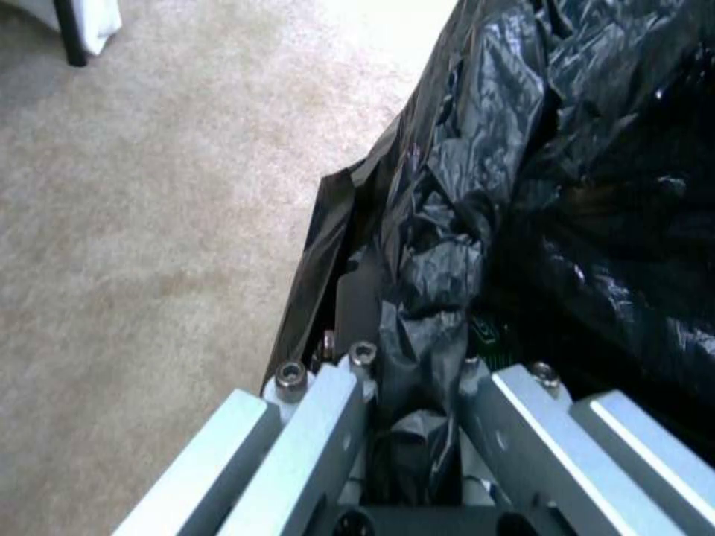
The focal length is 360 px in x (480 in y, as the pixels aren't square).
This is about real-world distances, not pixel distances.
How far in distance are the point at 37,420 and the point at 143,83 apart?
0.417 m

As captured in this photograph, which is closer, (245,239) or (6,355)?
(6,355)

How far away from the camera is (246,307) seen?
46.5cm

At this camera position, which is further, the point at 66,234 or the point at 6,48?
the point at 6,48

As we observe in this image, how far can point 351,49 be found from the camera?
0.839 meters

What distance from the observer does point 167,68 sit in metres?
0.620

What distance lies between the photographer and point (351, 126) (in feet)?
2.314

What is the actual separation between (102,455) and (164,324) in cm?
11.7

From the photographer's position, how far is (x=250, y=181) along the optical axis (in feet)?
1.847

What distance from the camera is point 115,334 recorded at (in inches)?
15.80

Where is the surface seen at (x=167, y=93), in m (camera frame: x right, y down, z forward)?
(-0.315, -0.210, 0.593)

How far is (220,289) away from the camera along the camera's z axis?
0.465m

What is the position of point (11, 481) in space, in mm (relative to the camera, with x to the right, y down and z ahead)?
(-311, 147, 319)

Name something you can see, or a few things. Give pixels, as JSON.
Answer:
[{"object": "liner", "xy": [432, 299]}]

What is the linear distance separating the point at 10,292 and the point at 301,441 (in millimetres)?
477

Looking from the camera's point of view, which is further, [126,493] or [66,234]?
[66,234]

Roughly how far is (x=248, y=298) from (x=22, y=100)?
0.388m

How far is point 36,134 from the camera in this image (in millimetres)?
484
